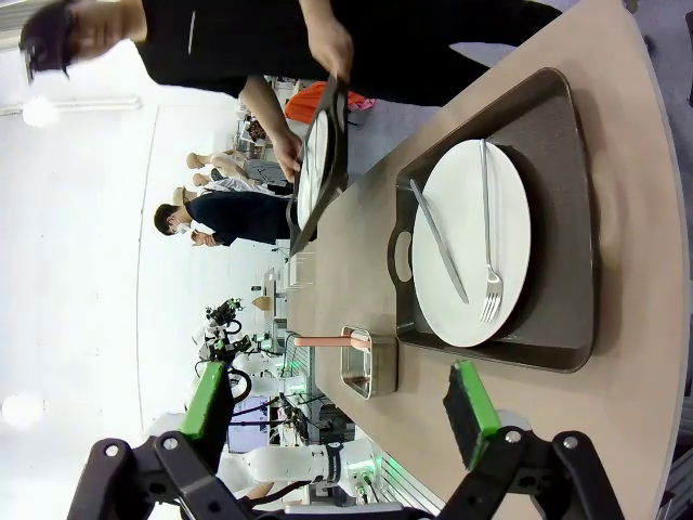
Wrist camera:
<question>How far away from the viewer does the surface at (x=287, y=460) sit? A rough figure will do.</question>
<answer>Somewhere near 104 centimetres.</answer>
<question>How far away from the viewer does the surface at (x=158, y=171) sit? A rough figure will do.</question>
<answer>Somewhere near 418 centimetres.</answer>
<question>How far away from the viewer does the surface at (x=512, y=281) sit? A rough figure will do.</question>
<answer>Somewhere near 39 centimetres.</answer>
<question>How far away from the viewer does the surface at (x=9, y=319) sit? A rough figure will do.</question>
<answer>Somewhere near 349 centimetres.</answer>
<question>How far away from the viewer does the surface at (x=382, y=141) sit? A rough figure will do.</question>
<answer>Somewhere near 307 centimetres.</answer>
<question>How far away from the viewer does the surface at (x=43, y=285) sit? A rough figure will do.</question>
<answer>Somewhere near 369 centimetres.</answer>
